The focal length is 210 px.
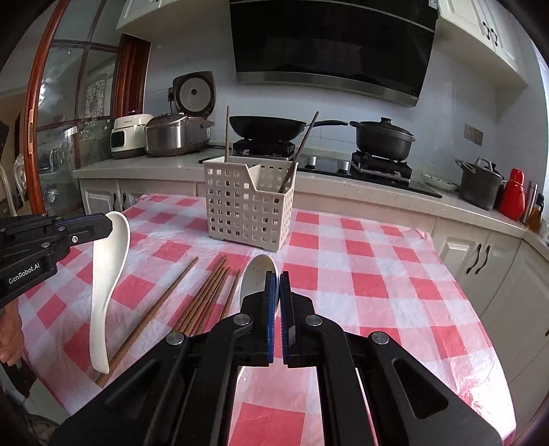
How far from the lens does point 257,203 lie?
1.111 feet

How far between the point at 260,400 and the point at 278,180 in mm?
349

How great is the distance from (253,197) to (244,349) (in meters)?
0.28

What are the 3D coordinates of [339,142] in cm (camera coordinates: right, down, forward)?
(32.8, -43.5, 100.4)

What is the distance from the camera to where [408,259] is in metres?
0.37

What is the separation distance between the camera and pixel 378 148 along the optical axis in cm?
64.7

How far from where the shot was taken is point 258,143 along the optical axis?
0.74 meters

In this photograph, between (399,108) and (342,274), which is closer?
(342,274)

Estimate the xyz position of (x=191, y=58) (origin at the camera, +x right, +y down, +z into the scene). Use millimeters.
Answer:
(-505, -1008, 897)

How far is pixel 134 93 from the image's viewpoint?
969 millimetres

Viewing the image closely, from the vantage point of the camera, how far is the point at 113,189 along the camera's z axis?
0.67 meters

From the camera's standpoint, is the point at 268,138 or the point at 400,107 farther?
the point at 400,107

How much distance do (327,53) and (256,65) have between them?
33.7cm

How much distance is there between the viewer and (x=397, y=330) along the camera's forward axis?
216 mm

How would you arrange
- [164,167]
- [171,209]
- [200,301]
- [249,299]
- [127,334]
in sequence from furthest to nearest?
1. [164,167]
2. [171,209]
3. [200,301]
4. [127,334]
5. [249,299]

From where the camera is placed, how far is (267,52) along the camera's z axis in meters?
0.72

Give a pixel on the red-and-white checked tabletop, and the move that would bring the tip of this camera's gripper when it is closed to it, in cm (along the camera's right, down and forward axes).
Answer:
[360,261], offset (15.4, 2.6, 23.2)

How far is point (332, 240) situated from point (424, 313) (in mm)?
237
